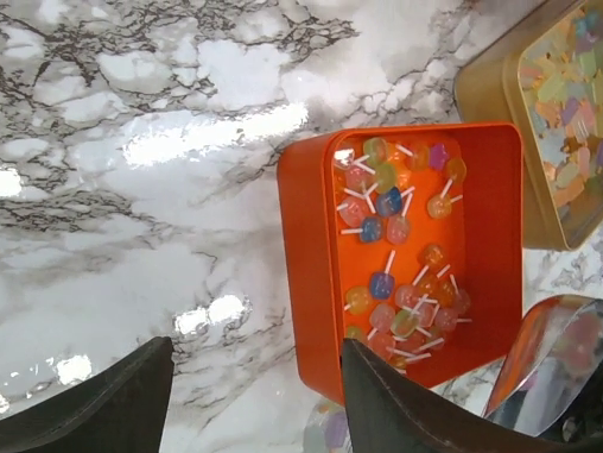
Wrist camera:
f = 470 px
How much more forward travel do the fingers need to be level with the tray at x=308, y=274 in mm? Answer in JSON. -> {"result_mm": 124}
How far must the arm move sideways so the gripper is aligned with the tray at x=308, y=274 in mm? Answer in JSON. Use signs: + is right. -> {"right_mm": 28}
